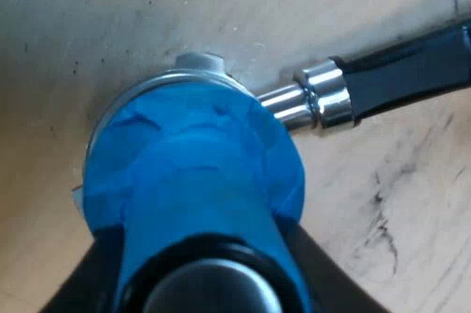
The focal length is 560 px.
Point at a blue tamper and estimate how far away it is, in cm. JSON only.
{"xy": [191, 156], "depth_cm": 10.7}
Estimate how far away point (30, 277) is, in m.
0.203
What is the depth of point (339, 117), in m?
0.188
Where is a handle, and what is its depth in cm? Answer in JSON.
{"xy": [410, 76], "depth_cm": 19.0}
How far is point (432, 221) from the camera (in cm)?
22.0
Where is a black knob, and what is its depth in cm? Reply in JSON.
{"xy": [210, 305], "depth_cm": 7.7}
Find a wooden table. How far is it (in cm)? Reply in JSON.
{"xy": [14, 183], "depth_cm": 20.1}
